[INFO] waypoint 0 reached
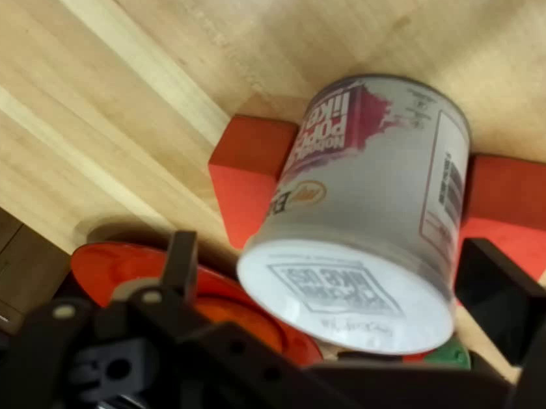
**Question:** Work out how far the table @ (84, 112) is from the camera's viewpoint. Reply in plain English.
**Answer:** About 30.7 centimeters from the camera.

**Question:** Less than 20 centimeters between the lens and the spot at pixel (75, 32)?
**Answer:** no

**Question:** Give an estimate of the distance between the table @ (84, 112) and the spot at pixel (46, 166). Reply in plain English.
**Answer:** approx 11.0 centimeters

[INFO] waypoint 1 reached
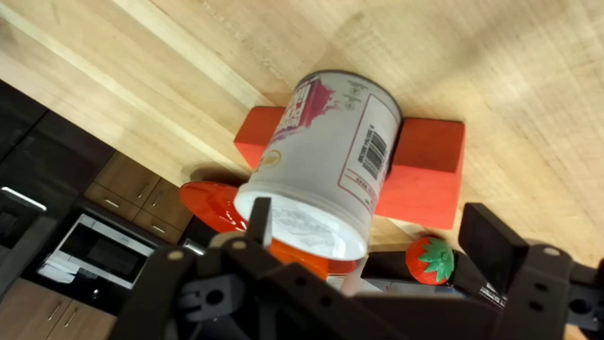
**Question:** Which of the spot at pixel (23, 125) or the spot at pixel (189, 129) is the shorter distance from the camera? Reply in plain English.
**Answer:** Should be the spot at pixel (189, 129).

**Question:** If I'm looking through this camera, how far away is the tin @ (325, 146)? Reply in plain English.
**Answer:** Its depth is about 18.3 centimeters.

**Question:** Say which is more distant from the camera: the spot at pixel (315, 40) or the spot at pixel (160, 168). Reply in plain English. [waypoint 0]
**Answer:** the spot at pixel (160, 168)

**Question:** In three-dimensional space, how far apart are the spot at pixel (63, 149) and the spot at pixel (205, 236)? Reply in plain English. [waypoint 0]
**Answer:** Roughly 13.1 centimeters in a straight line.

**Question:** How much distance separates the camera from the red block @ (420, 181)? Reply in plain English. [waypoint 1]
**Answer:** 20.9 centimeters from the camera.

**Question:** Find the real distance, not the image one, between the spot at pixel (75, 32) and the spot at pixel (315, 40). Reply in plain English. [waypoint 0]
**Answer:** I'd say 13.3 centimeters.

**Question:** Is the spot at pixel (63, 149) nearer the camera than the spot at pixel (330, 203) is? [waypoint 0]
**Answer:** no

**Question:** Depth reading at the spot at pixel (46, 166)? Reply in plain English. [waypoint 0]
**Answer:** Roughly 39.0 centimeters from the viewpoint.

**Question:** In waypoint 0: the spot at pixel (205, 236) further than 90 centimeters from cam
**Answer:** no

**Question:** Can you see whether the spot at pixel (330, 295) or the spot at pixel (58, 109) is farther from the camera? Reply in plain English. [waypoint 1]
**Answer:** The spot at pixel (58, 109) lies farther out.

